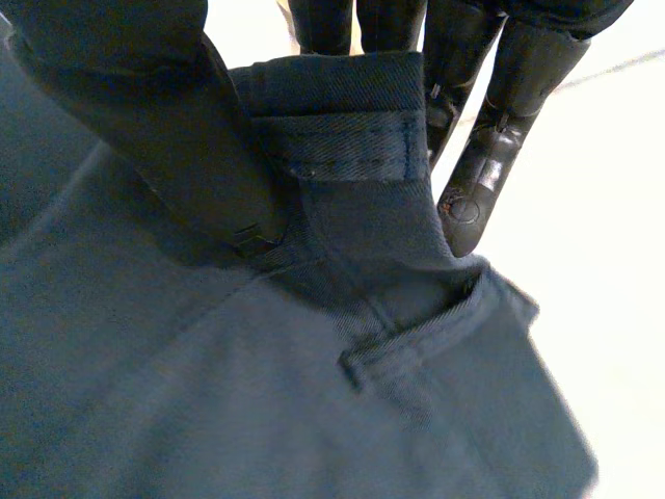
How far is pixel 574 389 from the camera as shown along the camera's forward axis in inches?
20.06
